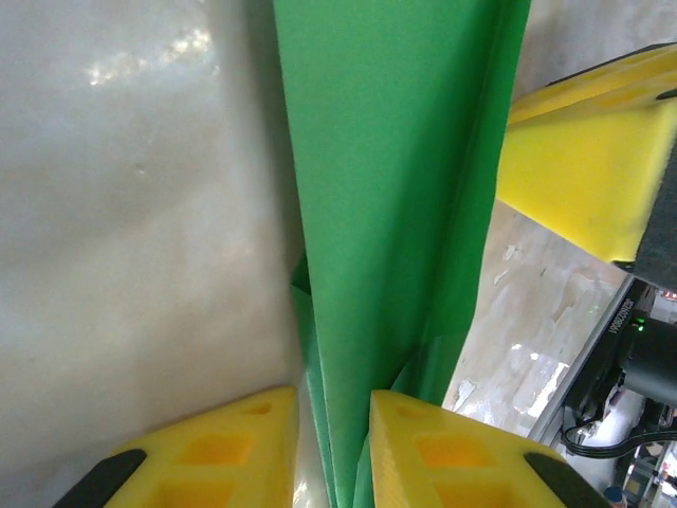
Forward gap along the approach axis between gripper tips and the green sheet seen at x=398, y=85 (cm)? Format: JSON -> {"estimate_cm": 1.9}
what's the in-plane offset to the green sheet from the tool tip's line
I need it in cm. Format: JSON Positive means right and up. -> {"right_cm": 1.2, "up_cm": 6.7}
